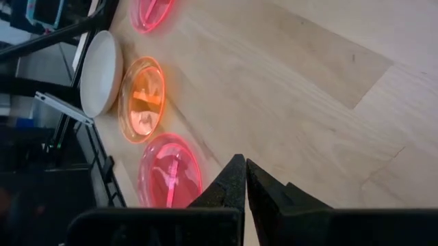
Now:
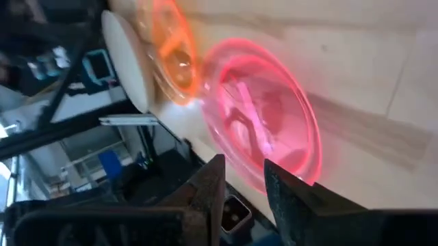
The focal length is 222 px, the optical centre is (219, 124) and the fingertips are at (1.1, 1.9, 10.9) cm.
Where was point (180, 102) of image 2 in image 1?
[127, 135]
